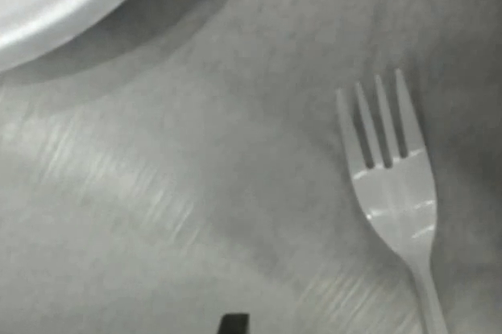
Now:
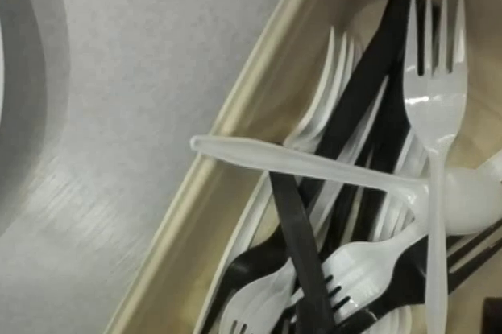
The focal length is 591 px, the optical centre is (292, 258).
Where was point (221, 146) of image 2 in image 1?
out of view
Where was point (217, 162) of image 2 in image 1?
out of view
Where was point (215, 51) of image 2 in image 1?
out of view
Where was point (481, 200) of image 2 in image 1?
out of view
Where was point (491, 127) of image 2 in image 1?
out of view
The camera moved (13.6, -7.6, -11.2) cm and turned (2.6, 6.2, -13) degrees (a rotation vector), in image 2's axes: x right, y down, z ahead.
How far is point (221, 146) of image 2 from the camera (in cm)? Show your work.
Same point in image 1: out of view, so can't triangulate
Depth ≈ 20.5 cm
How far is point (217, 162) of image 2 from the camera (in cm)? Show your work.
Same point in image 1: out of view, so can't triangulate
Depth ≈ 20.7 cm
